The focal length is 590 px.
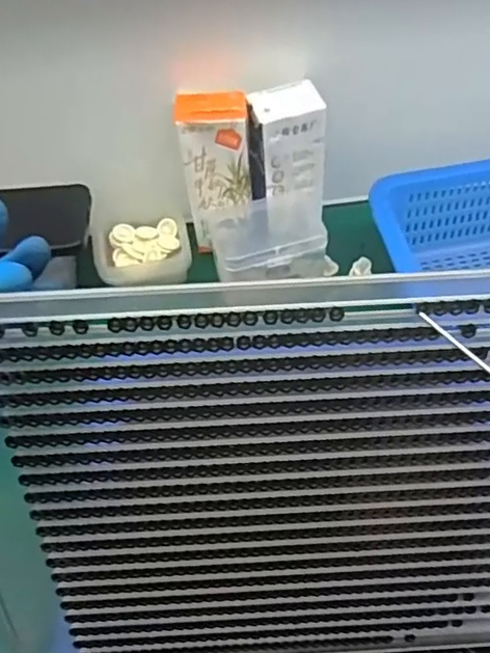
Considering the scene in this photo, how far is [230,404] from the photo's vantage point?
0.26m

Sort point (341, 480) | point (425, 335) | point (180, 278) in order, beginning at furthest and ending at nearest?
point (180, 278), point (341, 480), point (425, 335)

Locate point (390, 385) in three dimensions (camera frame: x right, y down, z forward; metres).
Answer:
(0.065, 0.027, 0.257)

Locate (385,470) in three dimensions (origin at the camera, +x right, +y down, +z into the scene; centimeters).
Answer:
(6.8, 7.0, 27.2)

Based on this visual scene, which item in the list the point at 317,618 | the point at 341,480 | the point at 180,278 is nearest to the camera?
the point at 341,480

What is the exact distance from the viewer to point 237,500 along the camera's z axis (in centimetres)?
28.1

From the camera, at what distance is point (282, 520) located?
285 millimetres

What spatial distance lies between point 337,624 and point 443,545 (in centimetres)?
7.9

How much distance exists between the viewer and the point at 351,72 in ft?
1.88

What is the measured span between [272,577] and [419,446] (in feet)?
0.35

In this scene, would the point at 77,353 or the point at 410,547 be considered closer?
the point at 77,353

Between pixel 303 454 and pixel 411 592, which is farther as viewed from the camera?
pixel 411 592

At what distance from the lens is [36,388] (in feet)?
0.85

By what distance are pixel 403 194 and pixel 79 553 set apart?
1.300ft

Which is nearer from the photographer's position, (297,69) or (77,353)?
(77,353)

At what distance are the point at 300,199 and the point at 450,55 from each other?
0.561 feet

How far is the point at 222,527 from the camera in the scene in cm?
28.7

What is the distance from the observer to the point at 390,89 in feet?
1.90

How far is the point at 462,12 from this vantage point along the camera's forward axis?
0.53 meters

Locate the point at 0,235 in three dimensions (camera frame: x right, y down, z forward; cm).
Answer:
(-9.9, -3.4, 26.1)

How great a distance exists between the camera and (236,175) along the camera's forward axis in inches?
21.17

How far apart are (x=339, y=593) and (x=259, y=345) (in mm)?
153

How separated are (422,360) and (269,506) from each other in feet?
0.34
